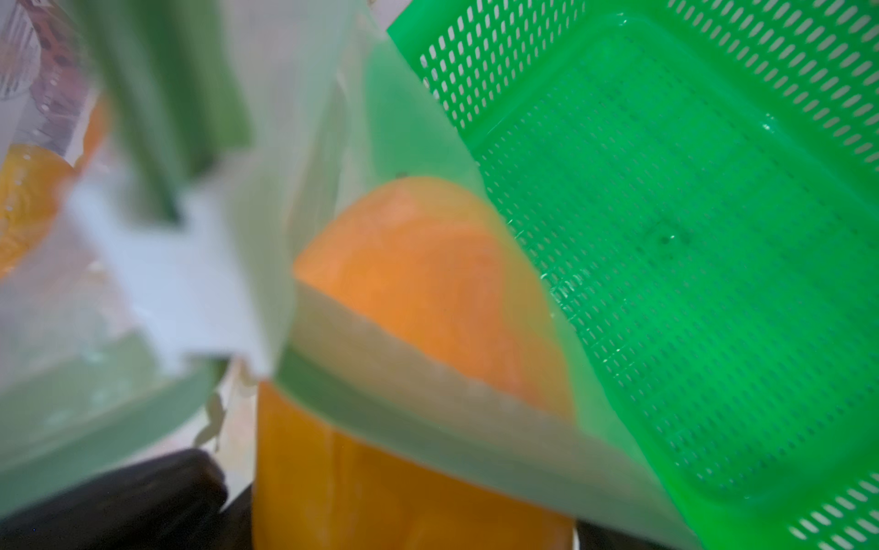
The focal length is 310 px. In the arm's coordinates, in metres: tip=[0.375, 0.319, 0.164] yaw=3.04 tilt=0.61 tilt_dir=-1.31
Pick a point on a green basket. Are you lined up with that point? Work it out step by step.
Green basket: pixel (670, 130)
Going straight down, the gripper lands at: (478, 380)
Error right in the picture ≈ 0.136 m
Error up in the picture ≈ 0.167 m
Picture right, in the arm's axes = (cos(yaw), sin(yaw)) = (cos(3.04), sin(3.04)) = (-0.995, 0.101)
Picture up, in the arm's axes = (-sin(yaw), cos(yaw)) = (-0.101, -0.995)
Move = error right · picture right + error up · picture up = 0.136 · (-0.995, 0.101) + 0.167 · (-0.101, -0.995) = (-0.152, -0.152) m
Goal = tip + move = (0.375, 0.319) + (-0.152, -0.152) = (0.223, 0.167) m
Length of the move = √((-0.152)² + (-0.152)²) = 0.215 m
Lined up (within 0.02 m)? 0.215 ≥ 0.02, so no
